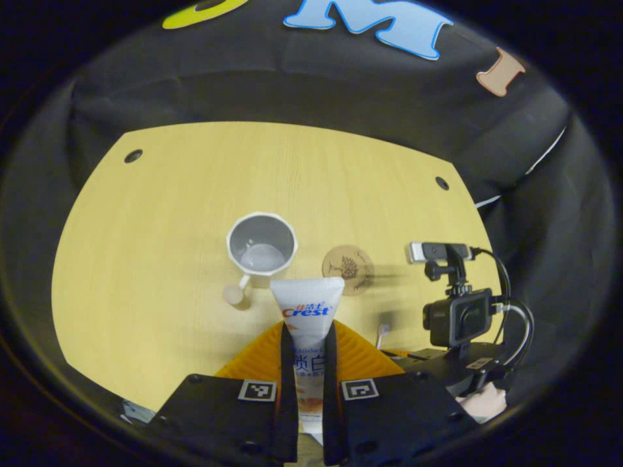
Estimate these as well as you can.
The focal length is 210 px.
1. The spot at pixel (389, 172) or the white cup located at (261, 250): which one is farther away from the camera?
spot at pixel (389, 172)
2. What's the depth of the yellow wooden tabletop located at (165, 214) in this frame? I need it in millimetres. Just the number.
347
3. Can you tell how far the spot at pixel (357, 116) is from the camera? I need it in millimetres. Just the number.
508
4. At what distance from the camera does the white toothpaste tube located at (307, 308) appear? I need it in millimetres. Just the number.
114
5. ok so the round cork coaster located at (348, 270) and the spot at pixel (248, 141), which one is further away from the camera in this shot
spot at pixel (248, 141)
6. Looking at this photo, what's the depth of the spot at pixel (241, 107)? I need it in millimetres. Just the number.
477
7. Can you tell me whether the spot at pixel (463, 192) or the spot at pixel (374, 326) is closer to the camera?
spot at pixel (374, 326)
